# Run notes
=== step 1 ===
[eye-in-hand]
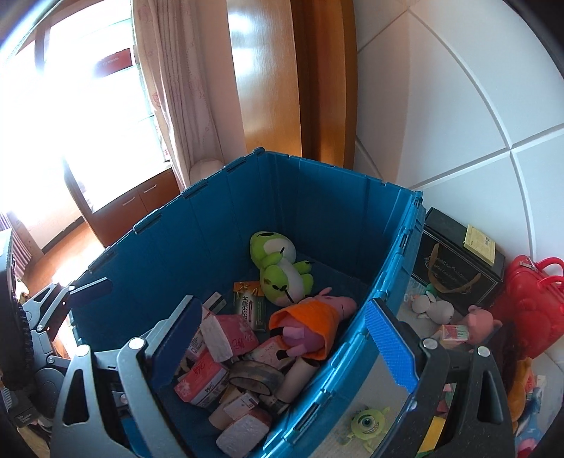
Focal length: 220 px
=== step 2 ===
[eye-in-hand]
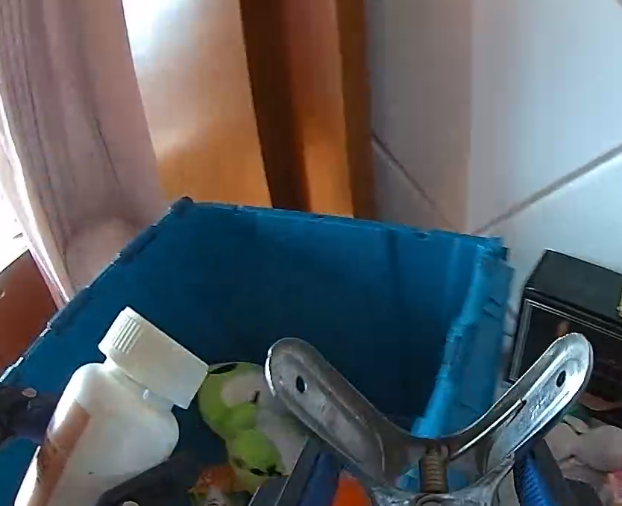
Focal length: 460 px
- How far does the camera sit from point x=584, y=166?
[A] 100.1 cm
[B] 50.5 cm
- B
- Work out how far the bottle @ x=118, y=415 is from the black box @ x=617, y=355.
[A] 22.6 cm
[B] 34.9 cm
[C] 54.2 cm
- C
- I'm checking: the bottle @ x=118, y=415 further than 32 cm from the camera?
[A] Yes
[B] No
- B
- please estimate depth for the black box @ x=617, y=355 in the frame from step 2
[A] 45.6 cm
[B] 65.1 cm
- A
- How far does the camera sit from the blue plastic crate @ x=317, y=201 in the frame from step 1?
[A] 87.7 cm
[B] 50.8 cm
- B
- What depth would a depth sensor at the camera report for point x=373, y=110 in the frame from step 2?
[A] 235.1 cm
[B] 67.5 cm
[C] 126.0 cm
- B
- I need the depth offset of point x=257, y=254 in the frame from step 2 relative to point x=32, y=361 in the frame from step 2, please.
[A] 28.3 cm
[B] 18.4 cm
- B
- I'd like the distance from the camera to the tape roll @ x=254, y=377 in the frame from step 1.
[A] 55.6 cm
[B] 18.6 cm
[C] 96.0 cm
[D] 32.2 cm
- D
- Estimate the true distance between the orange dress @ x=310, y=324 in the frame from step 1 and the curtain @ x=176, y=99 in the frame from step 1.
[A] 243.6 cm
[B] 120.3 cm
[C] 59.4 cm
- B
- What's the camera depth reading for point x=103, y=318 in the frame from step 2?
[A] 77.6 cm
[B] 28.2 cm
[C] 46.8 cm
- C
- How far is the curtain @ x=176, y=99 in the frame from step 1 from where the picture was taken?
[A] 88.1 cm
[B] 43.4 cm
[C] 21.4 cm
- A
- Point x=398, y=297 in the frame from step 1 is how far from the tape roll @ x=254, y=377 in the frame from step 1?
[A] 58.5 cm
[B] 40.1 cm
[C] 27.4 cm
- C
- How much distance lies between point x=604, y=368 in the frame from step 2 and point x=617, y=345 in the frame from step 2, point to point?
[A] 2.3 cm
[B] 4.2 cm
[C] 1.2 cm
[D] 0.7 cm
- B
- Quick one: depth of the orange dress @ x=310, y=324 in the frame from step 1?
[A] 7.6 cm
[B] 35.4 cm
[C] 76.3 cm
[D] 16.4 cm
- B
